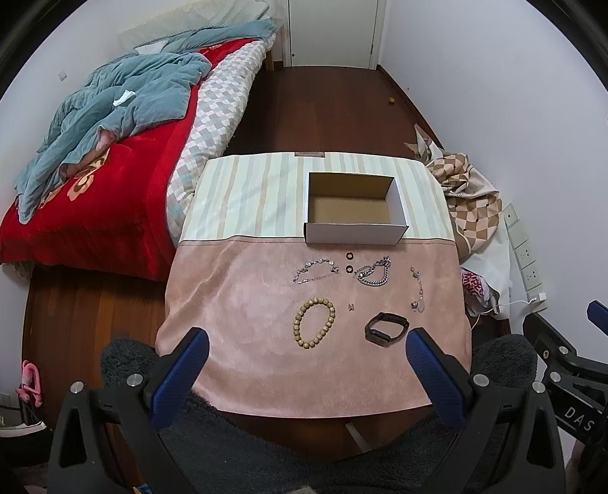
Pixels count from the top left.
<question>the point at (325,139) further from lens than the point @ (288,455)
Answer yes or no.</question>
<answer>yes</answer>
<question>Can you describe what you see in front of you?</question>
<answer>I see a bedroom with a cloth-covered table holding an open box, several pieces of jewelry and a black wristband, with an unmade bed and a white door behind it.</answer>
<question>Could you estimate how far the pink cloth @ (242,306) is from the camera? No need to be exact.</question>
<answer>about 15in</answer>
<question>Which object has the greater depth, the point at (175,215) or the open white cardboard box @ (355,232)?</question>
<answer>the point at (175,215)</answer>
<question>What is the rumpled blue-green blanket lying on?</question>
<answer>The blue-green blanket is lying on the bed.</answer>
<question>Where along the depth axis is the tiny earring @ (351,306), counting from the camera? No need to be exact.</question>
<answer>about 15in</answer>
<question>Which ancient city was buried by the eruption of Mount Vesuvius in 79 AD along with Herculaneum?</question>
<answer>Pompeii</answer>
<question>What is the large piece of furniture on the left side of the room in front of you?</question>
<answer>It is a bed.</answer>
